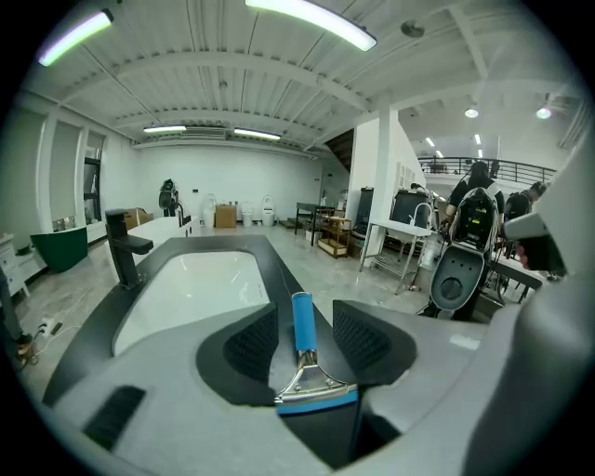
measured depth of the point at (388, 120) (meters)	1.60
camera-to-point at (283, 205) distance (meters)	5.14
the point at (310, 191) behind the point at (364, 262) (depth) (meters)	3.19
